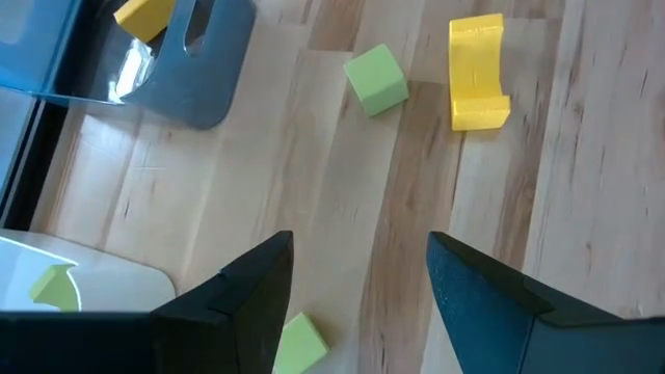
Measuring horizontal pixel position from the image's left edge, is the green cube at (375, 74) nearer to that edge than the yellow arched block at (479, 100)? Yes.
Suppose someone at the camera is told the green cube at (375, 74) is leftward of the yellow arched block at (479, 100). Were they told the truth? Yes.
